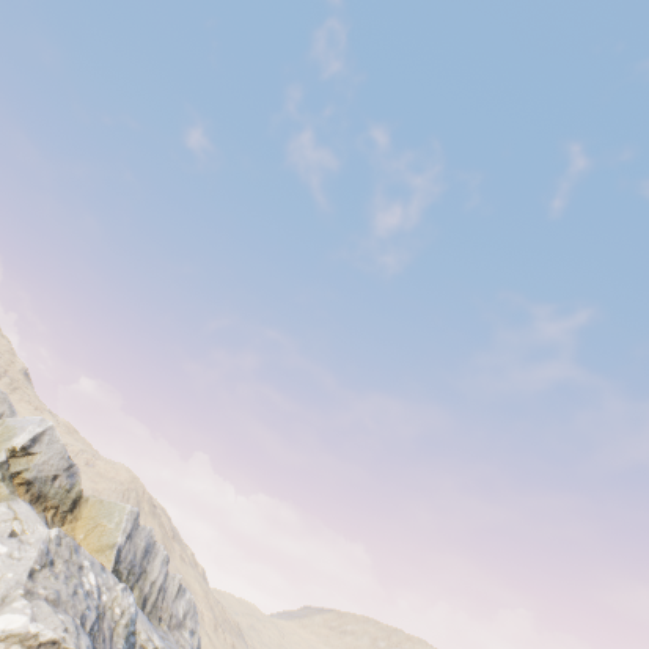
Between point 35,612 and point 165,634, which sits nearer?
point 35,612

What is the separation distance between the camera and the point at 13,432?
2298cm

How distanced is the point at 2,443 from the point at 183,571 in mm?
55473

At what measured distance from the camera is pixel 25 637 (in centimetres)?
1141

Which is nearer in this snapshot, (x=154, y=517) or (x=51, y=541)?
(x=51, y=541)

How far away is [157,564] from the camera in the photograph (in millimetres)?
26987

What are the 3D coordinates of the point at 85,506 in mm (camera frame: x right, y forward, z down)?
(-12927, 25076, 9979)

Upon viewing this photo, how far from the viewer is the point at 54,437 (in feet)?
78.4

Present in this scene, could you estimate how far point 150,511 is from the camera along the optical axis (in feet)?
240

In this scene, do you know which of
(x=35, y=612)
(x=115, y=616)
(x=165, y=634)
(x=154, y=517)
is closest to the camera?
(x=35, y=612)

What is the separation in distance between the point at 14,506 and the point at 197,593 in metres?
56.3

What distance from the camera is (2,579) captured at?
1278cm

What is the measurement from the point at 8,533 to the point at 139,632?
26.9 feet

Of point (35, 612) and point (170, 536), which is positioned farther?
point (170, 536)

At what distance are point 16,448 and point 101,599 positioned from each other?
8979 millimetres

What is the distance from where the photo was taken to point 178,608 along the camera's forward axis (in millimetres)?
29152

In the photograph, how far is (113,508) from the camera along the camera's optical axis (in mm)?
24771

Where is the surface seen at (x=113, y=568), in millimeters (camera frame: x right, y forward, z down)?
(-10259, 22466, 11956)

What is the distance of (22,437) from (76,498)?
4615 millimetres

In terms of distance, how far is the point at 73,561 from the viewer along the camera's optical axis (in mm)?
16147

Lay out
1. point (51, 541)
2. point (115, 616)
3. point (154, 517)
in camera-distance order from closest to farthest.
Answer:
point (51, 541), point (115, 616), point (154, 517)

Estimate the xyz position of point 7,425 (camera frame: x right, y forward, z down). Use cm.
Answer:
(-1649, 2402, 535)

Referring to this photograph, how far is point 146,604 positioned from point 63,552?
12109mm
